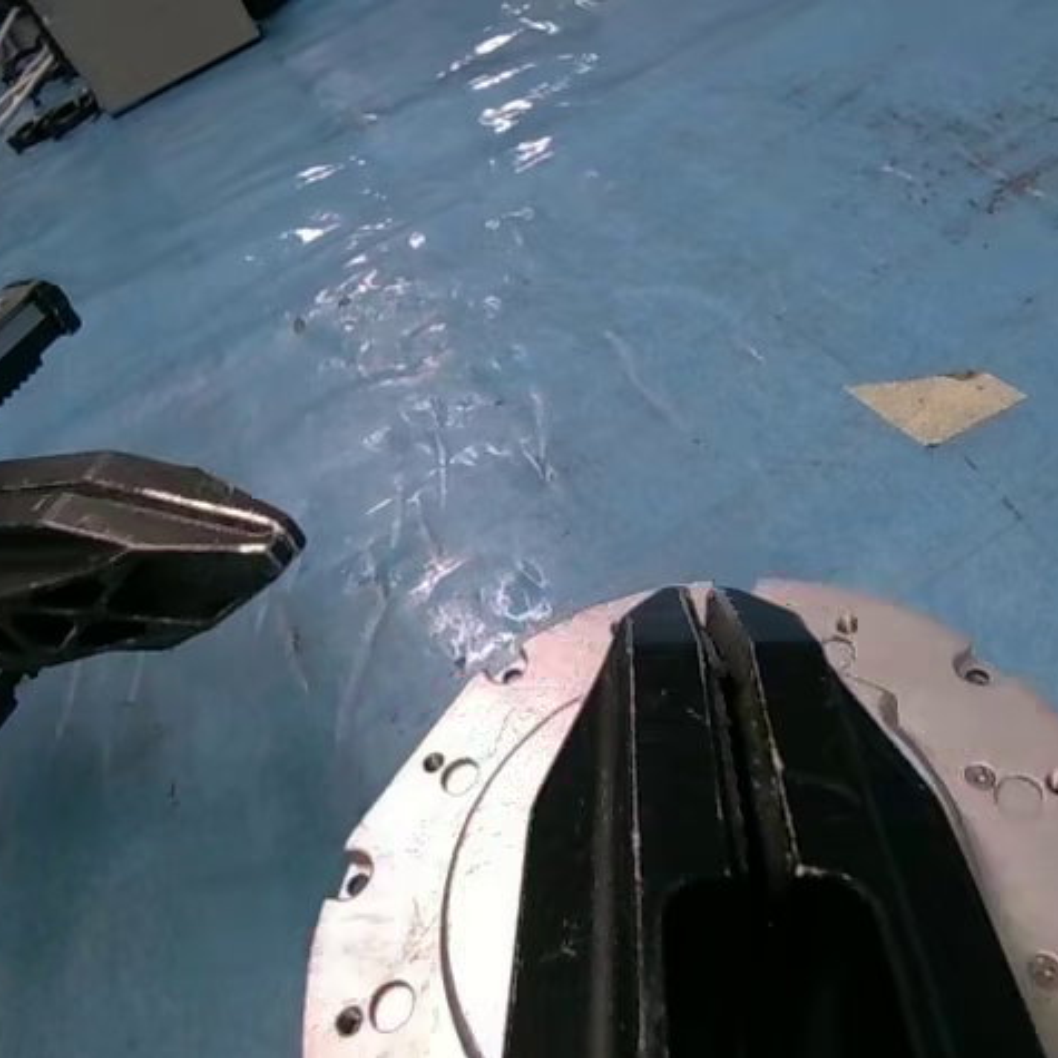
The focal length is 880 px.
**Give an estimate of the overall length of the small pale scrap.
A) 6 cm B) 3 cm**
B)

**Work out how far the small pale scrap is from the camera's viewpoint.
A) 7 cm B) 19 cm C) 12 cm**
B)

